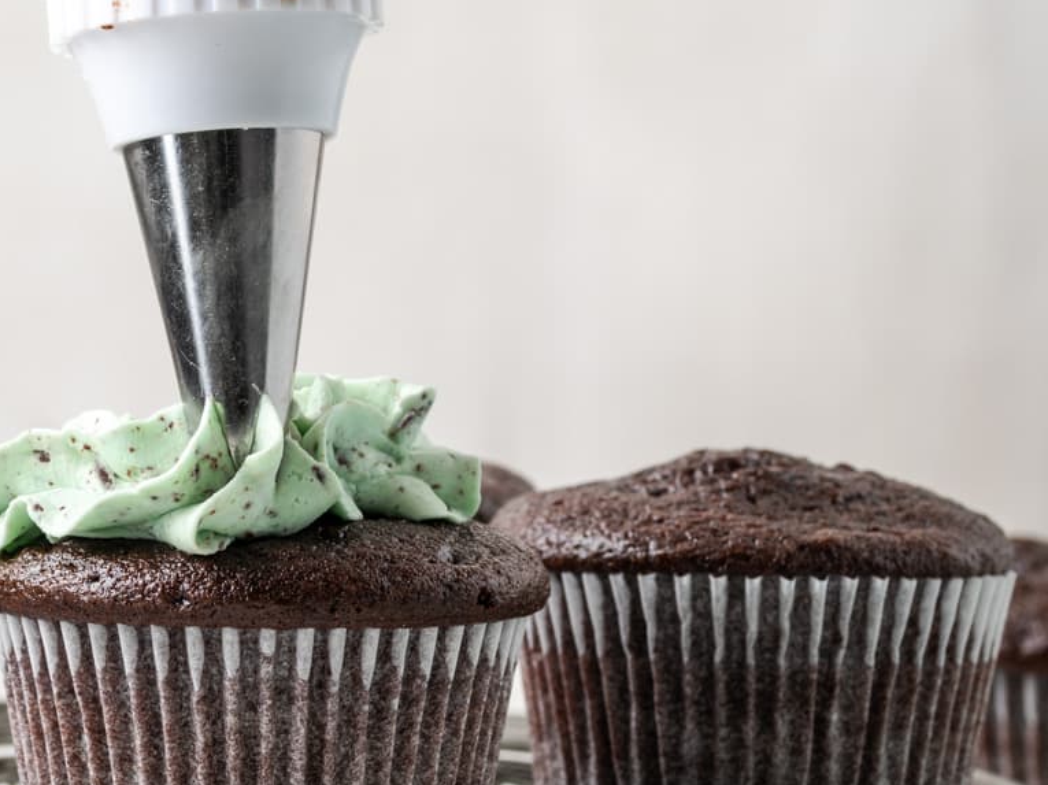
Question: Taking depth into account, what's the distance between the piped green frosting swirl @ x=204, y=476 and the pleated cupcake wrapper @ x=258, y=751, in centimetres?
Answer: 4.1 cm

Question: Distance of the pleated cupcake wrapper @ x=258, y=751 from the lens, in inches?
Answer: 16.9 in

